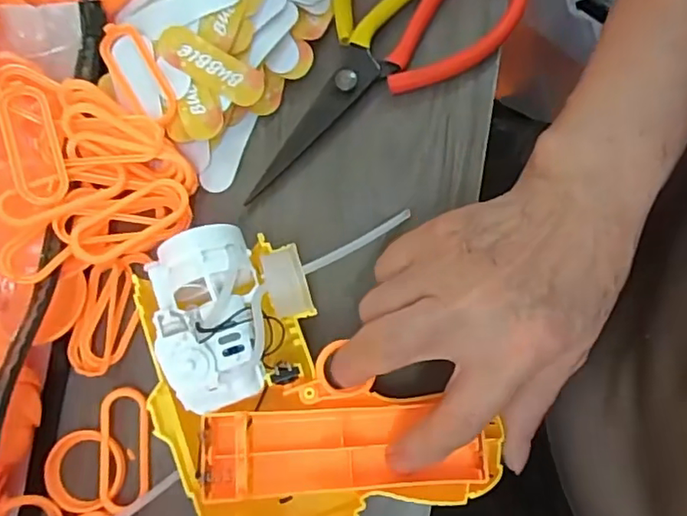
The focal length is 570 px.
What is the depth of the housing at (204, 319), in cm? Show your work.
Edges: (198, 226), (218, 410)
Physical size ≈ 7.5 cm
Apparent size = √((218 - 198)² + (410 - 226)²) = 185 px
Distance from the camera = focal length · physical size / apparent size = 570 · 7.5 / 185 = 23.1 cm
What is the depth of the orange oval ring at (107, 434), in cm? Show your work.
Edges: (117, 387), (117, 510)
Physical size ≈ 5.4 cm
Apparent size = 510 - 387 = 123 px
Distance from the camera = focal length · physical size / apparent size = 570 · 5.4 / 123 = 25.0 cm
